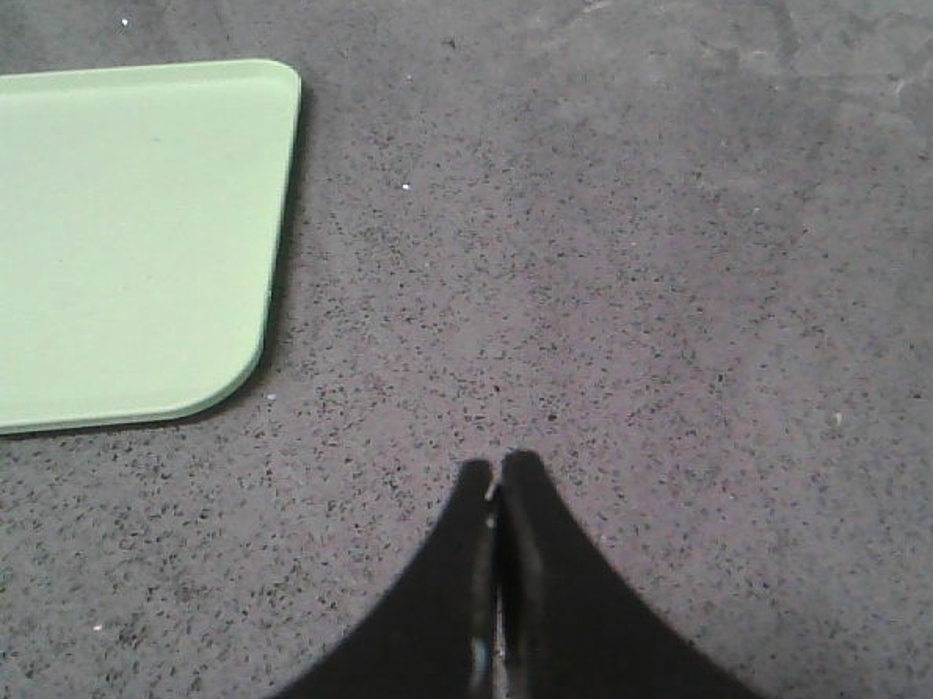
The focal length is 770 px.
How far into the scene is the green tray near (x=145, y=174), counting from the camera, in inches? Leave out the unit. 16.7
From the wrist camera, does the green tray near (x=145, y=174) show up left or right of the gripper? left
